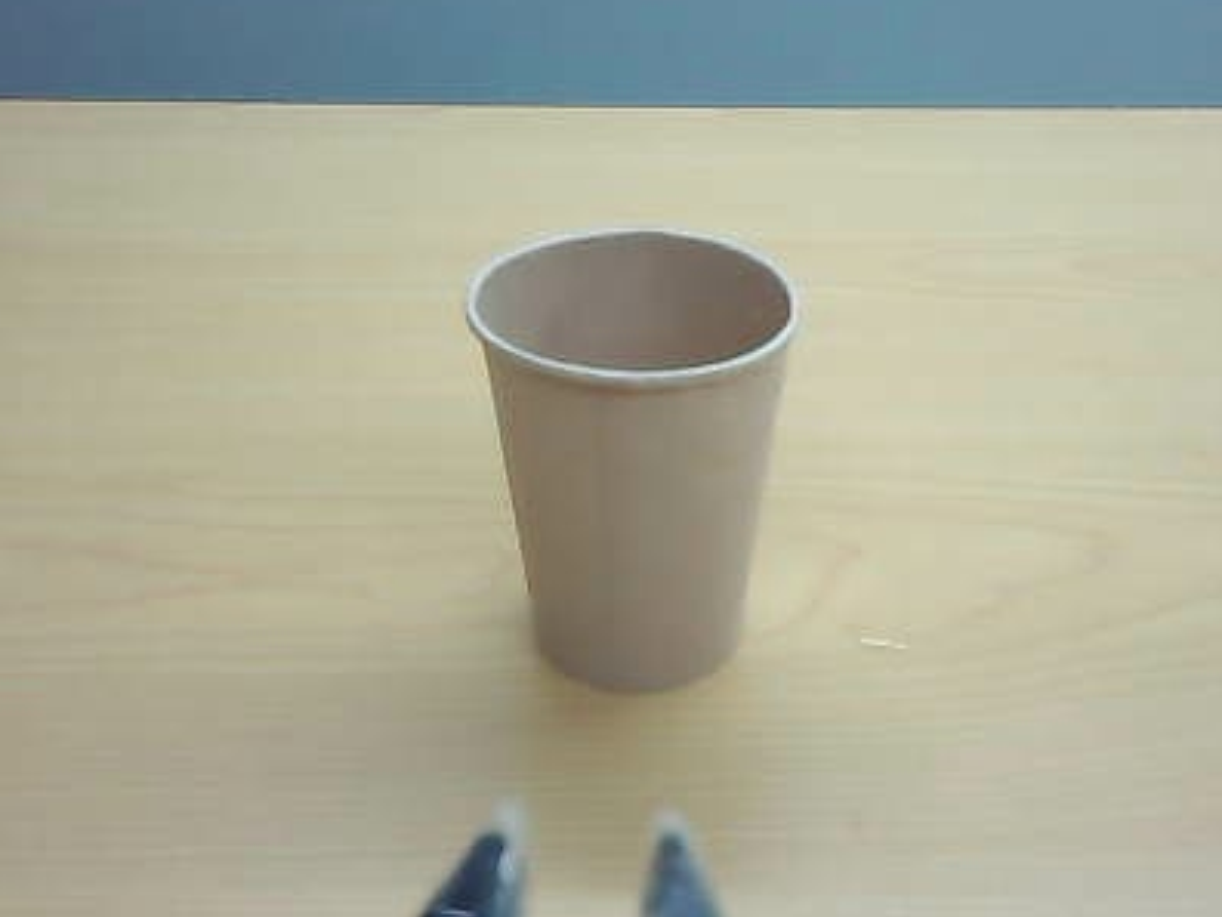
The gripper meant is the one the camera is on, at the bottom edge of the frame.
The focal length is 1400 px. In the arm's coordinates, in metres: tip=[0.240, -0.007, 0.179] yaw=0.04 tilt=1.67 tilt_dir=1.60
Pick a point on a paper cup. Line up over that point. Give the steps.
Paper cup: at (634, 470)
Spot straight below the gripper: below the picture
Error right in the picture ≈ -0.010 m
Error up in the picture ≈ 0.190 m
Picture right, in the arm's axes = (cos(yaw), sin(yaw)) = (cos(0.04), sin(0.04)) = (0.999, 0.040)
Picture up, in the arm's axes = (-sin(yaw), cos(yaw)) = (-0.040, 0.999)
Move = error right × picture right + error up × picture up = -0.010 × (0.999, 0.040) + 0.190 × (-0.040, 0.999) = (-0.018, 0.189) m
Goal = tip + move = (0.240, -0.007) + (-0.018, 0.189) = (0.222, 0.182) m
Distance to move = √((-0.018)² + 0.189²) = 0.190 m
Lined up before the move (within 0.02 m)? 0.190 ≥ 0.02, so no
